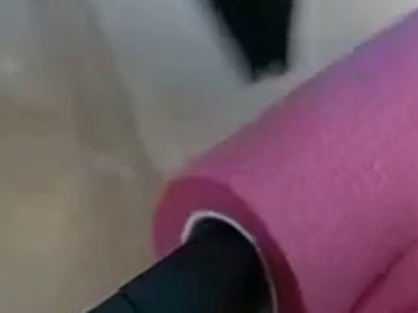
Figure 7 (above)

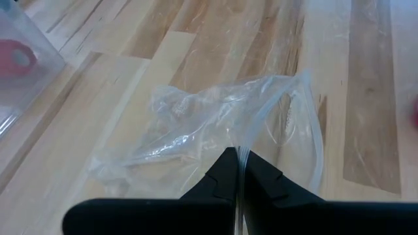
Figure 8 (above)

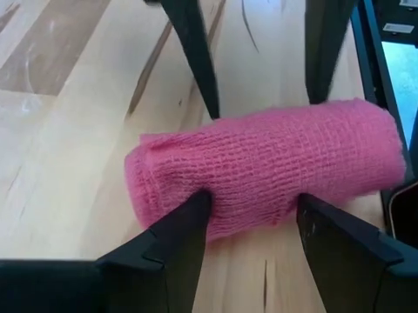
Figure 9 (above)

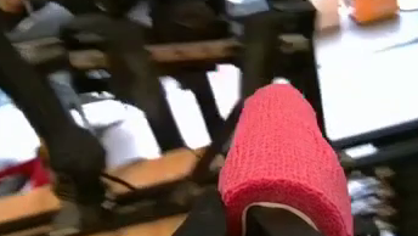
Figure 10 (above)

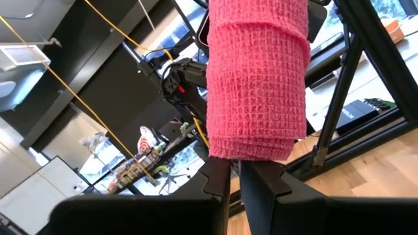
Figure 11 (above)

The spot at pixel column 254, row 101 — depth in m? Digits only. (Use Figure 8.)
0.221
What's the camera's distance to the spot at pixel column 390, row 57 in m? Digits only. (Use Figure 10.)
2.330
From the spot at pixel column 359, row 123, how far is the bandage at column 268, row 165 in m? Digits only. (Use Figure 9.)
0.043
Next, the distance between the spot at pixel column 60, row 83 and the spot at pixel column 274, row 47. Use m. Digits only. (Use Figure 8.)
0.263
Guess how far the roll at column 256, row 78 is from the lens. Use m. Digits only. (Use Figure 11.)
0.094
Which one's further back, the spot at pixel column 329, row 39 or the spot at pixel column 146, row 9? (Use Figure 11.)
spot at pixel column 146, row 9
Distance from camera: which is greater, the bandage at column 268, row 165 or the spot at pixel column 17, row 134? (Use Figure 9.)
spot at pixel column 17, row 134
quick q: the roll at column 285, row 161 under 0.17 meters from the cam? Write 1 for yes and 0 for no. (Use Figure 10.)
1
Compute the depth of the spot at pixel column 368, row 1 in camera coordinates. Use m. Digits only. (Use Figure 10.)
2.684
